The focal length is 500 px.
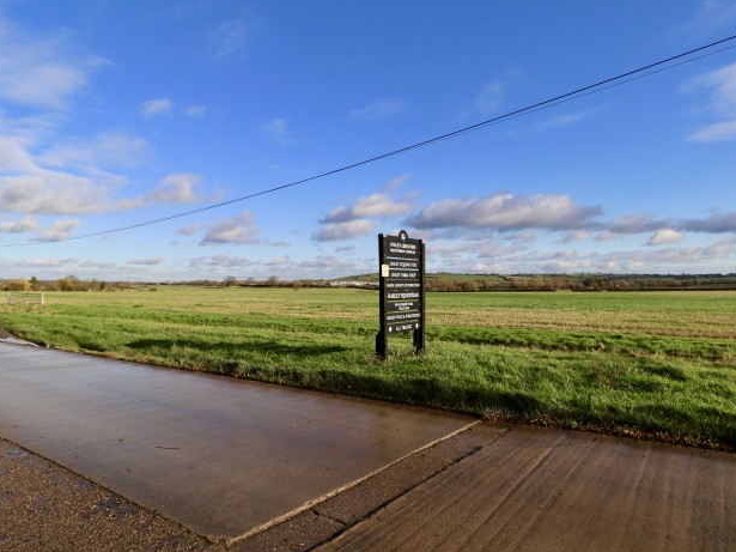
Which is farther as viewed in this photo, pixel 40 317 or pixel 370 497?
pixel 40 317

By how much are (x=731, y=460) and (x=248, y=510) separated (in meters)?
4.19

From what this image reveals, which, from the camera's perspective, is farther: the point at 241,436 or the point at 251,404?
the point at 251,404

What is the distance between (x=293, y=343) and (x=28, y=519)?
8.33m

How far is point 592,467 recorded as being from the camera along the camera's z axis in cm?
430

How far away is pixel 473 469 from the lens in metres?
4.26

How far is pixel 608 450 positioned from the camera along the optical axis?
15.6 feet

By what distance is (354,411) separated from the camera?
637 cm

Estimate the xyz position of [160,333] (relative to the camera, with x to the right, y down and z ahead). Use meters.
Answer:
(-6.29, 1.78, 15.32)

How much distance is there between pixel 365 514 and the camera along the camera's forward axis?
11.3 feet

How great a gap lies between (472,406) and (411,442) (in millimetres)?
1546

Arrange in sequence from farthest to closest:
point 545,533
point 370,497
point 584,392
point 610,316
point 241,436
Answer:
point 610,316 → point 584,392 → point 241,436 → point 370,497 → point 545,533

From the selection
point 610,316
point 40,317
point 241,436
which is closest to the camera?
point 241,436

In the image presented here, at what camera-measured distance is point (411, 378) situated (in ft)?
24.1

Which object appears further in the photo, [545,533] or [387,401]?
[387,401]

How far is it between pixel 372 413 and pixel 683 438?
131 inches

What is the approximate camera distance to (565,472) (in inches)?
165

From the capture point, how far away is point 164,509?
3.52 metres

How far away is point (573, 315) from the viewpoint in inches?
1193

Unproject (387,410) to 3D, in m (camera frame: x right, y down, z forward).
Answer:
(0.25, 1.72, 6.43)

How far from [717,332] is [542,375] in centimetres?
1715

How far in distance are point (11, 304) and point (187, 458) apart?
40636mm

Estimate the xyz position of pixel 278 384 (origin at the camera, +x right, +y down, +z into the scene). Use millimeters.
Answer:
(-1436, 1758, 8059)
